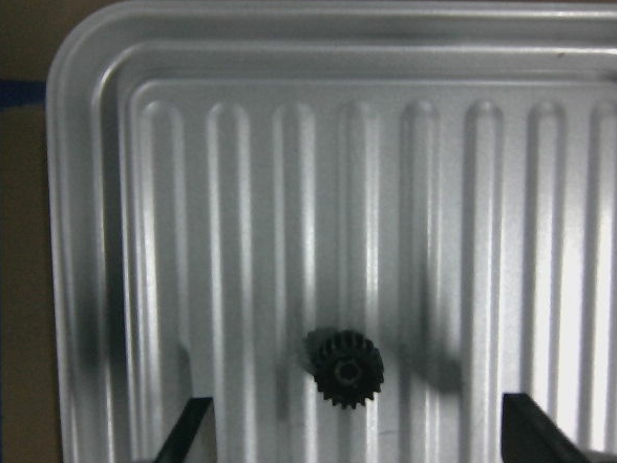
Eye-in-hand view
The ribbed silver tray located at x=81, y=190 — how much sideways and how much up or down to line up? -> left 85 millimetres; up 71 millimetres
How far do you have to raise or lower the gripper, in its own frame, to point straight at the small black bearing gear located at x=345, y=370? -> up 16 millimetres
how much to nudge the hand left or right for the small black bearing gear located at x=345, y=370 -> left 3 millimetres
